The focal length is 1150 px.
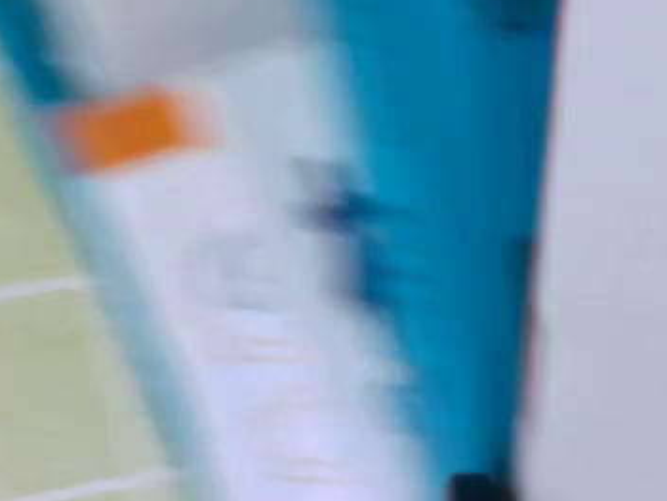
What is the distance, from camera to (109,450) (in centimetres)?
31.6

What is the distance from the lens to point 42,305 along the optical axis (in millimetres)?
305

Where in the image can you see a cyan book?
[425,60]

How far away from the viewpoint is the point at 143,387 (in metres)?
0.314

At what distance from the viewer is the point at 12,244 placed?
0.300 meters
